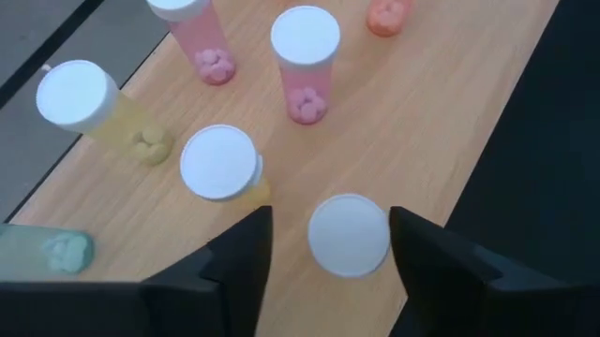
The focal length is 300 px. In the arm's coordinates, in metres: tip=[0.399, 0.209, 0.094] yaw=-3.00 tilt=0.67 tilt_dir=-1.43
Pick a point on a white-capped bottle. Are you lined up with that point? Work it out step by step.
White-capped bottle: pixel (349, 235)
Going straight down, the gripper lands at: (330, 224)
Gap right in the image ~ 0.005 m
Gap up in the image ~ -0.005 m
Image right, in the arm's axes = (cos(yaw), sin(yaw)) = (cos(-3.00), sin(-3.00)) = (-0.990, -0.141)
Image up, in the arm's axes = (-sin(yaw), cos(yaw)) = (0.141, -0.990)
Move = gap right * image right + gap up * image up = 0.005 * (-0.990, -0.141) + (-0.005) * (0.141, -0.990) = (-0.006, 0.004) m
Goal = tip + move = (0.399, 0.209) + (-0.006, 0.004) = (0.393, 0.213) m
Length of the move = sqrt((-0.006)**2 + 0.004**2) = 0.007 m
Lined up (within 0.02 m)? 0.007 < 0.02, so yes
